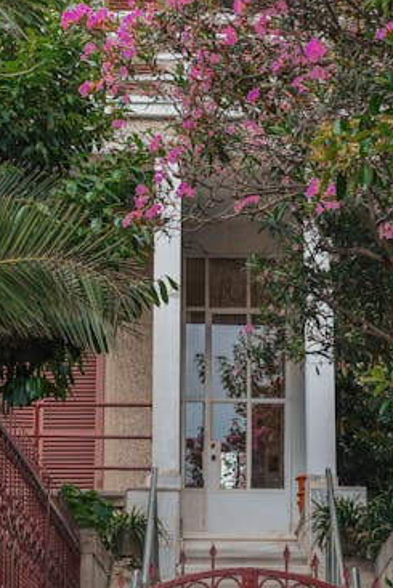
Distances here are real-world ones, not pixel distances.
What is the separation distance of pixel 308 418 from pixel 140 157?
143 inches

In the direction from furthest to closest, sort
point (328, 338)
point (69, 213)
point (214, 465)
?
point (214, 465)
point (328, 338)
point (69, 213)

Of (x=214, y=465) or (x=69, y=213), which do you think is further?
(x=214, y=465)

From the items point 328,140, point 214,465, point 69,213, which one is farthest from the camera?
point 214,465

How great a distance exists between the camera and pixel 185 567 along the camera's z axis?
11.8 meters

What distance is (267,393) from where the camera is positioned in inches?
561

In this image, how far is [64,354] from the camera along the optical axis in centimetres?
941

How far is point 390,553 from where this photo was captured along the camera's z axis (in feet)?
34.9

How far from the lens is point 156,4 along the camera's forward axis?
9.54 metres

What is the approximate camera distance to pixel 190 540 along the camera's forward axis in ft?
41.3

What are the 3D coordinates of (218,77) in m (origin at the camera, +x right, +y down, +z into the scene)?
(0.14, -1.29, 9.13)

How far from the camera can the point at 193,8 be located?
9.07 meters

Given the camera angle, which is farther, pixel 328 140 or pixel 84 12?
pixel 84 12

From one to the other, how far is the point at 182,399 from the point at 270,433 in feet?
2.91

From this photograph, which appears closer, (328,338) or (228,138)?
(228,138)

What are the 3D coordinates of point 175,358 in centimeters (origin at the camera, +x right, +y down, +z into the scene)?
(-17, 53, 1253)

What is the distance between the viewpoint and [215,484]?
13941 mm

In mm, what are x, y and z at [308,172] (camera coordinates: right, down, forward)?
(674, -730, 9110)

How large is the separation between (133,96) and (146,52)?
399cm

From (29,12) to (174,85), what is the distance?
40.6 inches

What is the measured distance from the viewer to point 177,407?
12442 mm

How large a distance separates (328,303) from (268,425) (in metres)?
3.72

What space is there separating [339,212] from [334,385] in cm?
262
